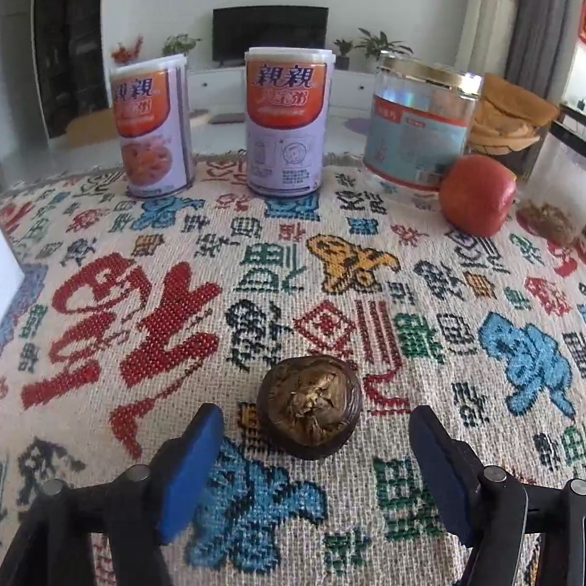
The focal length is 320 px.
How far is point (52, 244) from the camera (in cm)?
19.0
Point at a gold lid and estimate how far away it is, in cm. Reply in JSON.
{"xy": [429, 73], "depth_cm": 17.1}
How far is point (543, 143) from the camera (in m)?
0.223
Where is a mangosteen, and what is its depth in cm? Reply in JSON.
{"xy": [309, 406], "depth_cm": 10.8}
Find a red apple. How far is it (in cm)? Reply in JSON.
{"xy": [476, 194], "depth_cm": 19.8}
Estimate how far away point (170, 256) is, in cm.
18.6
